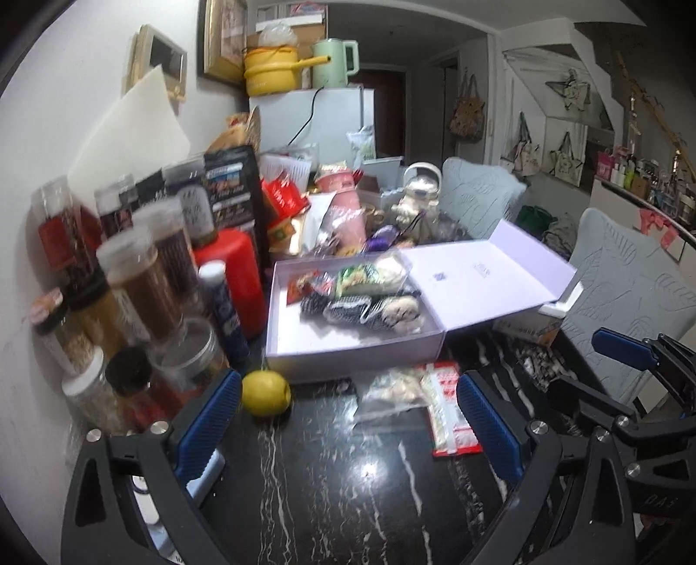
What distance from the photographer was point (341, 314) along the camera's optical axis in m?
0.399

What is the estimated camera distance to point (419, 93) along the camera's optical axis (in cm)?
277.1

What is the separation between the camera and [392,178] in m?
0.774

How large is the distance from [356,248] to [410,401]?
0.323 meters

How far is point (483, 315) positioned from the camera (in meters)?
0.328

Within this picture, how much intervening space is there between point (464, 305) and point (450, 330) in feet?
0.174

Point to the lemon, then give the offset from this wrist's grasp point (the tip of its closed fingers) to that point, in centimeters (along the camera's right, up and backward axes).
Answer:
(266, 393), offset (-8.5, -7.2, -13.2)

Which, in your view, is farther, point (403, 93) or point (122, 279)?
point (403, 93)

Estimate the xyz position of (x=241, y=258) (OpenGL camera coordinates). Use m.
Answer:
(-0.139, 0.047, -0.331)

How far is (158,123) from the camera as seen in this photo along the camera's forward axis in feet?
1.152

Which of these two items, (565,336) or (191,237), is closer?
(191,237)

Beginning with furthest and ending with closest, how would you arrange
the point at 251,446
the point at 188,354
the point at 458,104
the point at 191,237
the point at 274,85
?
the point at 458,104 → the point at 274,85 → the point at 191,237 → the point at 251,446 → the point at 188,354

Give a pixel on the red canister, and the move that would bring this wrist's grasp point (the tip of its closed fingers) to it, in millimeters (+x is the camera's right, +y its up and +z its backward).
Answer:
(237,278), offset (-144, 55, -203)

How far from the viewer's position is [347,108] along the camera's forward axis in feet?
2.941

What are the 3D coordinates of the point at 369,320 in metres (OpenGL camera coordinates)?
(0.033, -0.038, -0.383)

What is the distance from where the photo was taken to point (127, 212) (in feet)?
0.722

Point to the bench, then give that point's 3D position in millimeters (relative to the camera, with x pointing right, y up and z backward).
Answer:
(348, 500), at (2, -204, -206)

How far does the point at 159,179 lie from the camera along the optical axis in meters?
0.301

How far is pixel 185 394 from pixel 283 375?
0.411 feet

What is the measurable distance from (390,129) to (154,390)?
409.7cm
